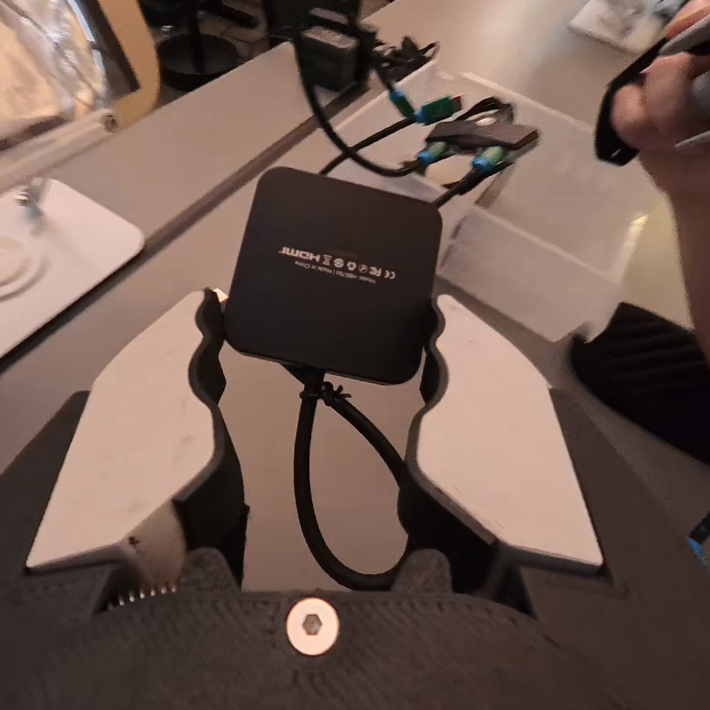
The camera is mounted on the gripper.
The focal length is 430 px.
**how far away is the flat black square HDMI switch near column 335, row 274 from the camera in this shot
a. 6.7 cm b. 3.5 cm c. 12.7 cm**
c

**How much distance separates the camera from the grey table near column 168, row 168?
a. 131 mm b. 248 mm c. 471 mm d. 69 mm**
c

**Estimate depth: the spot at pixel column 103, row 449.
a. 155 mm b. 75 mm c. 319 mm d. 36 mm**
b

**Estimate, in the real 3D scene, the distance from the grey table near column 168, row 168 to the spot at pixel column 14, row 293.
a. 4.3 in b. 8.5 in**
b

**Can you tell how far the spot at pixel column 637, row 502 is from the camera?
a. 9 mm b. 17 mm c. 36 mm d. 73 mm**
d

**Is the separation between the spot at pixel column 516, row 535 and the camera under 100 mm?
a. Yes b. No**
a

